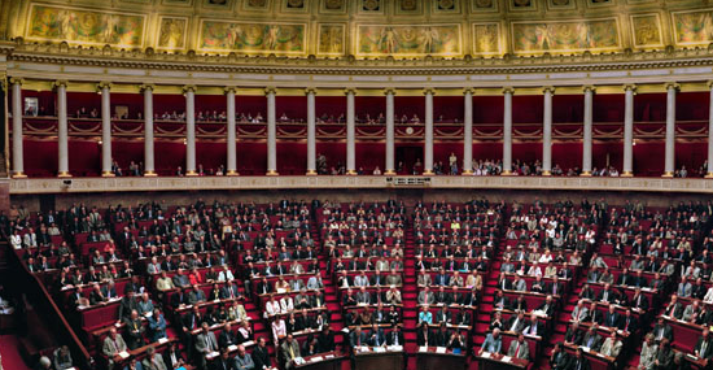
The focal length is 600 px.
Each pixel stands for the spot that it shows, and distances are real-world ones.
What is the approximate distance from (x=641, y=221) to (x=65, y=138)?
2416 centimetres

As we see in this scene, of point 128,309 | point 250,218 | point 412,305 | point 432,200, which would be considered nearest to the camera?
point 128,309

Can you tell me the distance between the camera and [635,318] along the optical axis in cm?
1442

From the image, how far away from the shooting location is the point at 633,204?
25.8 metres

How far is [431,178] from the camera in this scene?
96.6ft

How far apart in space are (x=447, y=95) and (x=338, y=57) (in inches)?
235

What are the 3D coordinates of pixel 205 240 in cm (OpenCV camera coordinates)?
(-512, 190, 2099)

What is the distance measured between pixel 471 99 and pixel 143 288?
1917cm

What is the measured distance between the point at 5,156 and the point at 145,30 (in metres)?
8.05

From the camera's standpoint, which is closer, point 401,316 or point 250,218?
point 401,316

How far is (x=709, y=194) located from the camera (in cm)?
2446

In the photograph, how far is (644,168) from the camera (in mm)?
29970

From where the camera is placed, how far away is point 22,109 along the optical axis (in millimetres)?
28779

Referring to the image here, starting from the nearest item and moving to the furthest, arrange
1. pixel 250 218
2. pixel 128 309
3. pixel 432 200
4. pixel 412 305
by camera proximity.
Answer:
1. pixel 128 309
2. pixel 412 305
3. pixel 250 218
4. pixel 432 200

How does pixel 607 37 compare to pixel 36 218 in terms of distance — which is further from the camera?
pixel 607 37

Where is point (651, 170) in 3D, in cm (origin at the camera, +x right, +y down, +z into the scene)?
(1519, -73, 2964)

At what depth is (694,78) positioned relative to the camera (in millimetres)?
25400

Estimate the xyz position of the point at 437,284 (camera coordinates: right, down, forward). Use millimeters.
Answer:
(2561, 3139, 18677)

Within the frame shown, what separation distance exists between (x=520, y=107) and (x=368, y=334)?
20.3 metres

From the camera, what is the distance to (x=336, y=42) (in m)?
30.3

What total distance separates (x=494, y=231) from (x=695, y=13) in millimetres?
14053

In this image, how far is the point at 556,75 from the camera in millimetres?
28034
